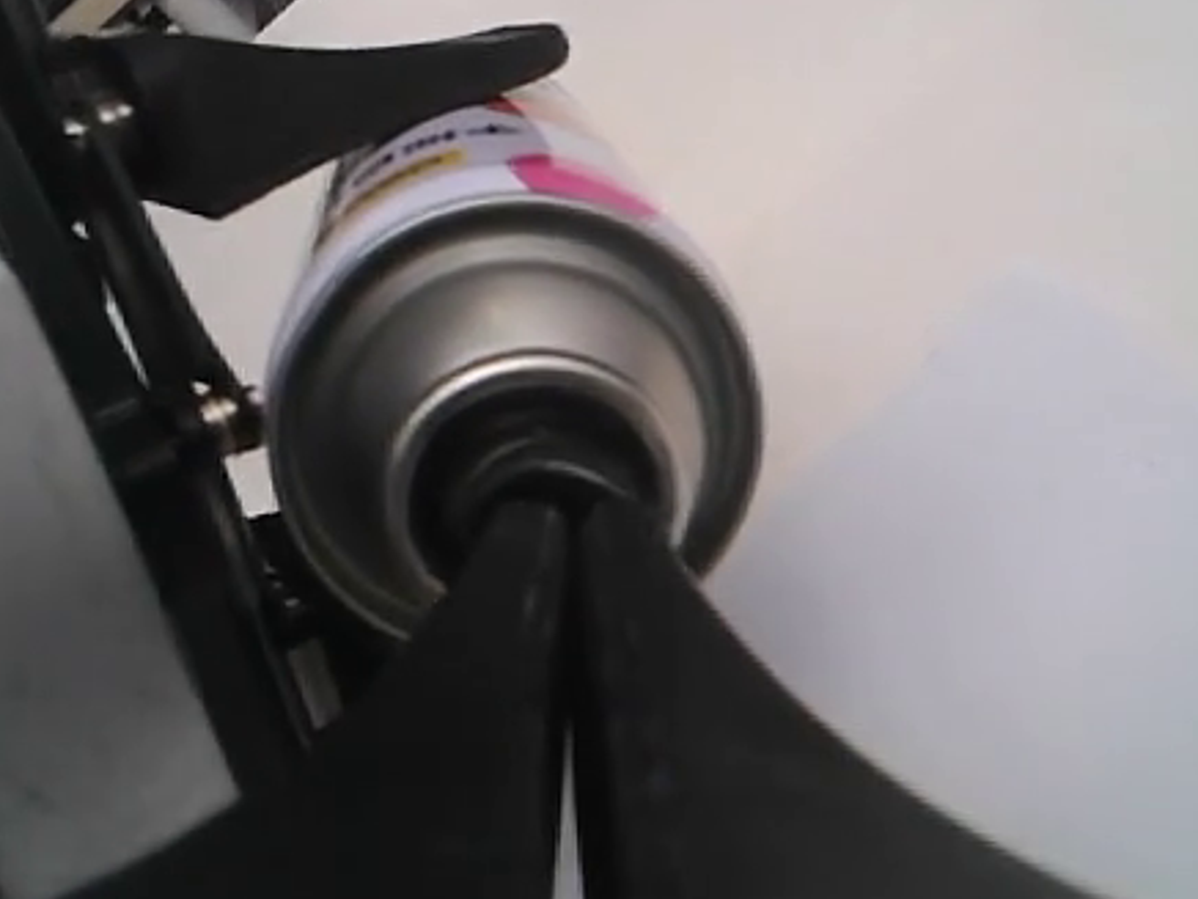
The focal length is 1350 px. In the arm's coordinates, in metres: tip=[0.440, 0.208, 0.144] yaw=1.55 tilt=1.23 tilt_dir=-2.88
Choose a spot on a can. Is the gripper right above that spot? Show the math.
Can: pixel (504, 325)
Spot straight below the gripper: below the image
Gap right in the image ≈ -0.004 m
Gap up in the image ≈ 0.039 m
Image right, in the arm's axes = (cos(yaw), sin(yaw)) = (cos(1.55), sin(1.55)) = (0.021, 1.000)
Image up, in the arm's axes = (-sin(yaw), cos(yaw)) = (-1.000, 0.021)
Move = gap right * image right + gap up * image up = -0.004 * (0.021, 1.000) + 0.039 * (-1.000, 0.021) = (-0.039, -0.003) m
Goal = tip + move = (0.440, 0.208) + (-0.039, -0.003) = (0.401, 0.205) m
Length of the move = sqrt((-0.039)^2 + (-0.003)^2) = 0.039 m
Lined up (within 0.02 m)? 0.039 >= 0.02, so no
